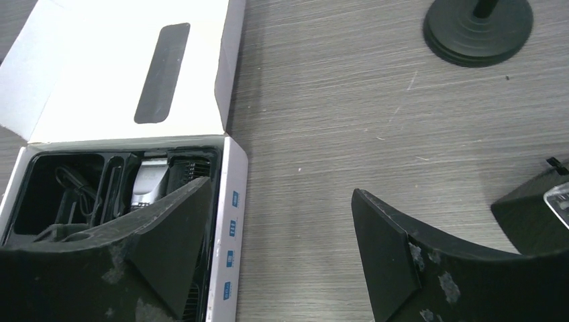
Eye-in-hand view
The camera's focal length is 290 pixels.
the box at (231,201) side relative to gripper (left/right)	left
